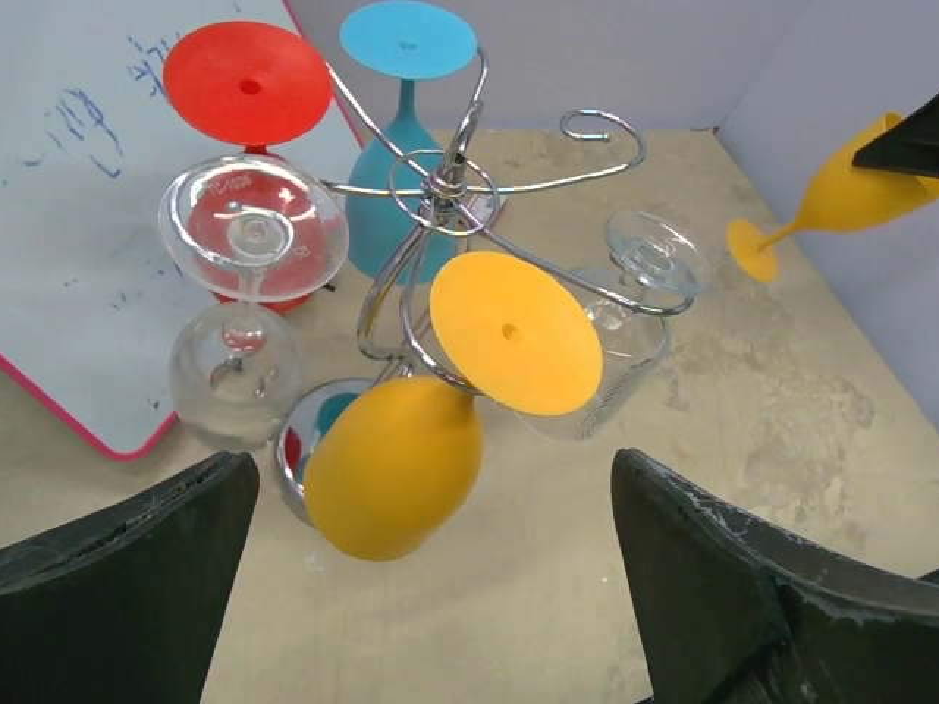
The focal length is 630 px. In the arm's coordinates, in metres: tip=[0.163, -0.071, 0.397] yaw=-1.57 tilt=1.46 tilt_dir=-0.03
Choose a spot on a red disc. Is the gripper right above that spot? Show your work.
Red disc: at (250, 87)
Going straight down, the gripper lands at: (316, 695)
Gap right in the picture ≈ -0.082 m
Gap up in the picture ≈ 0.211 m
Picture right, in the arm's axes = (cos(yaw), sin(yaw)) = (cos(-1.57), sin(-1.57)) = (0.001, -1.000)
Picture up, in the arm's axes = (-sin(yaw), cos(yaw)) = (1.000, 0.001)
Move = gap right × picture right + gap up × picture up = -0.082 × (0.001, -1.000) + 0.211 × (1.000, 0.001) = (0.211, 0.082) m
Target = tip + move = (0.163, -0.071) + (0.211, 0.082) = (0.374, 0.011) m
Distance to move = √(0.211² + 0.082²) = 0.226 m
Lined up (within 0.02 m)? 0.226 ≥ 0.02, so no
